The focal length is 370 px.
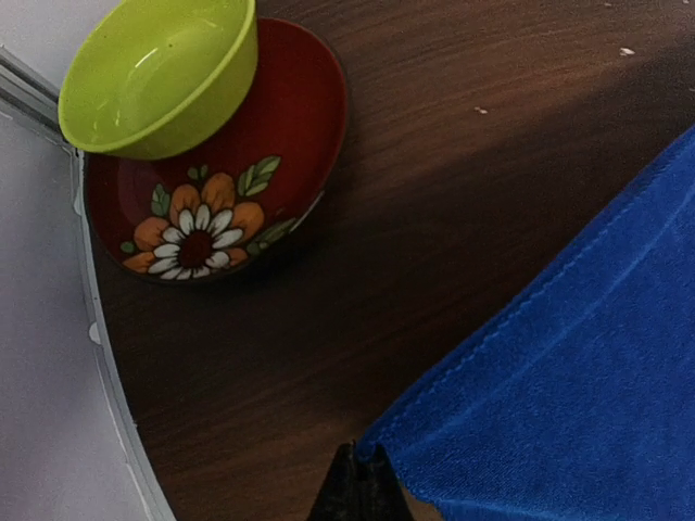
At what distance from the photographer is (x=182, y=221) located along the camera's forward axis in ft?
0.545

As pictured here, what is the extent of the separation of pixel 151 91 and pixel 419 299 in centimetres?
18.2

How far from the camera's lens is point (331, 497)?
0.066 meters

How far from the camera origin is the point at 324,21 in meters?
0.187

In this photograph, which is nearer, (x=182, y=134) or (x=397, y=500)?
(x=397, y=500)

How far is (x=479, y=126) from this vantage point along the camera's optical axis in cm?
16.5

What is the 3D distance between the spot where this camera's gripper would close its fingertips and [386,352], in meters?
0.064

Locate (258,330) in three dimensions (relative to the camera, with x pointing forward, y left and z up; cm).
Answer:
(16.1, 4.5, -2.7)

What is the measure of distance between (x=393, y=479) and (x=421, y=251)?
10.4cm

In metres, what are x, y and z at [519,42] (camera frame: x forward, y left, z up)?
(0.170, -0.095, 0.134)

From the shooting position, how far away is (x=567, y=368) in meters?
0.142

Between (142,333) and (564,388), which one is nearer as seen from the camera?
(564,388)

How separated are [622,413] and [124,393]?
258 mm

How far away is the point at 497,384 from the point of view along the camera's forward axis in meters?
0.140

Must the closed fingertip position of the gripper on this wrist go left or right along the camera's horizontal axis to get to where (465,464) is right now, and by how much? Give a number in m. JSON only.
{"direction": "right", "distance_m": 0.045}

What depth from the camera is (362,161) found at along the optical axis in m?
0.169

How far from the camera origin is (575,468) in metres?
0.134

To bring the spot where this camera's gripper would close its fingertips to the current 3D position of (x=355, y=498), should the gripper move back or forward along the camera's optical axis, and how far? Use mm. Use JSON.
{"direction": "back", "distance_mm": 25}

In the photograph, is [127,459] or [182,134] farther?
[127,459]

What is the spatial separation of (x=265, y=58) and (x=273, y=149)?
0.056m

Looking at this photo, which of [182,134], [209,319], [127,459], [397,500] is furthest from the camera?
[127,459]

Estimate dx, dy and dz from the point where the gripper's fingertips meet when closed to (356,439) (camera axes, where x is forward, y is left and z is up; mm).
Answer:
(56, 1, -20)

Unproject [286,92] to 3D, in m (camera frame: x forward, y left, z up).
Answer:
(0.166, 0.035, 0.090)

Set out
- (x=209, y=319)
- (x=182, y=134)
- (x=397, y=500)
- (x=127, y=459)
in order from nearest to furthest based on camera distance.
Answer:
1. (x=397, y=500)
2. (x=182, y=134)
3. (x=209, y=319)
4. (x=127, y=459)

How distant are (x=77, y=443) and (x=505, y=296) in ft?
0.877

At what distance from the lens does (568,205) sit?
0.503ft

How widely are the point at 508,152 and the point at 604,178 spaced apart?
5.4 centimetres
